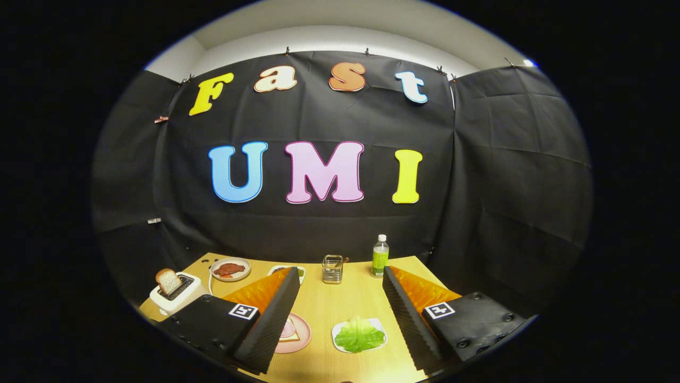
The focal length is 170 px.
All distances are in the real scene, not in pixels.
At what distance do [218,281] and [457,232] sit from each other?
1.310 m

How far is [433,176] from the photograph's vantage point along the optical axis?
91.6 cm

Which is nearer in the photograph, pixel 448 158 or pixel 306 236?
pixel 306 236

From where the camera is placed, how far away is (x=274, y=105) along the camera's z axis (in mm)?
731

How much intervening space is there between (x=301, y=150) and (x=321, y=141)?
0.105 m

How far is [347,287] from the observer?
59.3cm

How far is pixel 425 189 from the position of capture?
0.916 m

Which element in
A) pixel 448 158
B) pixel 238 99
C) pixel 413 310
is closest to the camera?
pixel 413 310

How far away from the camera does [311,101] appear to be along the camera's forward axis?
75.9 centimetres

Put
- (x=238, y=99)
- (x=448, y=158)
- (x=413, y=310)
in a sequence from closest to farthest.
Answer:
(x=413, y=310)
(x=238, y=99)
(x=448, y=158)

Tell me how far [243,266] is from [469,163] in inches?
56.17

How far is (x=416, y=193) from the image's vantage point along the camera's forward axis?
2.967 ft

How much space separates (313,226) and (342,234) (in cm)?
15.5

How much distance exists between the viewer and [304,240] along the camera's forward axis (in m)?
0.839

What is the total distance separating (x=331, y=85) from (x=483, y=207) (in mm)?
1152

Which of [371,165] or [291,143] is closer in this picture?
[291,143]

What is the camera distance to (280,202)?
31.49 inches

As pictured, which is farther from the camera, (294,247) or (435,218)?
(435,218)

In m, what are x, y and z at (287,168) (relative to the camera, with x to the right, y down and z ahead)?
(-0.270, -0.164, 0.782)

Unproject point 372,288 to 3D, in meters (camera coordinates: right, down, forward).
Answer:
(0.105, 0.391, 0.573)

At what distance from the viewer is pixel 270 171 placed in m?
0.772

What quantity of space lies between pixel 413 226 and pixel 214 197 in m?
1.119

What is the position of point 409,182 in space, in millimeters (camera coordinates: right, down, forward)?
(346, -97, 888)
